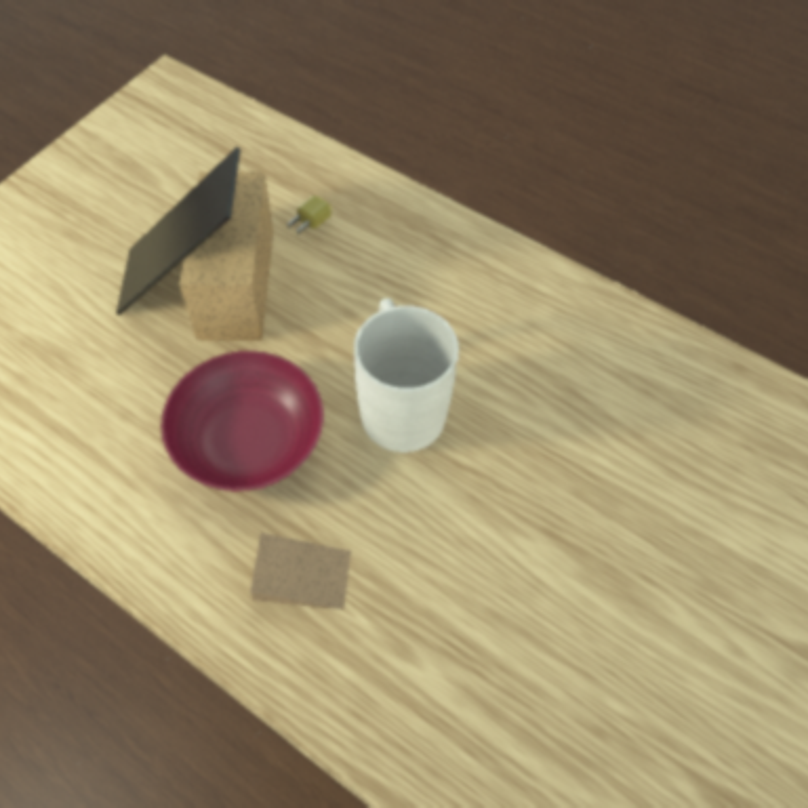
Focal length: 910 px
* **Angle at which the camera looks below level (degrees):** 58 deg
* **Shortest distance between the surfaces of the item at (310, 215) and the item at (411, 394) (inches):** 6.2 inches
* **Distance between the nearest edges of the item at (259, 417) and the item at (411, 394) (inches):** 1.2 inches
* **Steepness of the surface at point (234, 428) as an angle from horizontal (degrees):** 0 deg
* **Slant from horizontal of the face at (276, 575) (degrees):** 16 deg
